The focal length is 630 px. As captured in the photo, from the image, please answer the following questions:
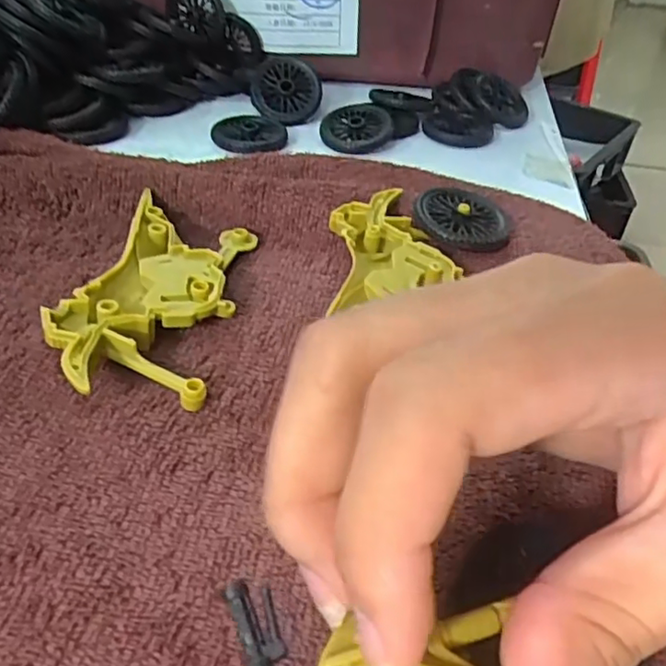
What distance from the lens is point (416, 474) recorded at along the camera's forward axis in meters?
0.091

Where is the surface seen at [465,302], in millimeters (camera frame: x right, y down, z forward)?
(23, -5, 112)

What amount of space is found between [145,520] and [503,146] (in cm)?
27.4

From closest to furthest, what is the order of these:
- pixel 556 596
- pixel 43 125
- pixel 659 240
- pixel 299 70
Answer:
1. pixel 556 596
2. pixel 43 125
3. pixel 299 70
4. pixel 659 240

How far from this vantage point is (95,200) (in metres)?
0.257

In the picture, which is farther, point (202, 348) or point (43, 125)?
point (43, 125)

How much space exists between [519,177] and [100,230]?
20.3cm

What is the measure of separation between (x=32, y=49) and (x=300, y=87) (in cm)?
13.4

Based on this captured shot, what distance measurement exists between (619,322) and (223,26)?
1.156 feet

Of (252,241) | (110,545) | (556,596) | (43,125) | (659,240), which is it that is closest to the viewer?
(556,596)

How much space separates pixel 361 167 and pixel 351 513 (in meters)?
0.217

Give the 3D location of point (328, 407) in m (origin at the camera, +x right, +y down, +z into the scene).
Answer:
(-0.001, 0.012, 0.106)

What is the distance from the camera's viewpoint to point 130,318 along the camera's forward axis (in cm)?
19.3

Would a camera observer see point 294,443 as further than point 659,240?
No

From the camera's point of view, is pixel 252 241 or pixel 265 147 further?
pixel 265 147

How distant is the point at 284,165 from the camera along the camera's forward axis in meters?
0.281

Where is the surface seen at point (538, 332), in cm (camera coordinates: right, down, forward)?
(3.1, 0.0, 9.5)

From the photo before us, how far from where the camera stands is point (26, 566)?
0.143 metres

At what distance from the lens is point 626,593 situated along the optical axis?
10.5cm

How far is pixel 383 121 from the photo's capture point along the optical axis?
13.37 inches

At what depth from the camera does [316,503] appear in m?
0.107

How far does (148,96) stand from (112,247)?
132 mm

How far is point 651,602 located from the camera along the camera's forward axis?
0.103 m
